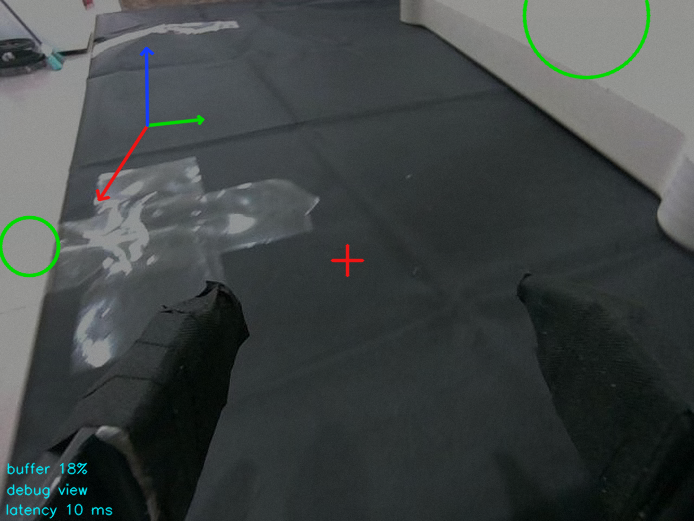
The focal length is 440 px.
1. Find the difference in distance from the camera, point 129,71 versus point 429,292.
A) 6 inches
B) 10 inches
B
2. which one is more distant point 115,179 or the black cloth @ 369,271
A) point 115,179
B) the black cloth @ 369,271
A
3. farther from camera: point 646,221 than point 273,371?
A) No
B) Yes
B
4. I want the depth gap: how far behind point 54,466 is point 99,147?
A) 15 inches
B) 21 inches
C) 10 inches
C
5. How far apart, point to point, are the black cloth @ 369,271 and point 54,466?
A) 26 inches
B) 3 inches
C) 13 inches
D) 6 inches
D
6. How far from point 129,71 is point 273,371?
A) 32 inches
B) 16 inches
B
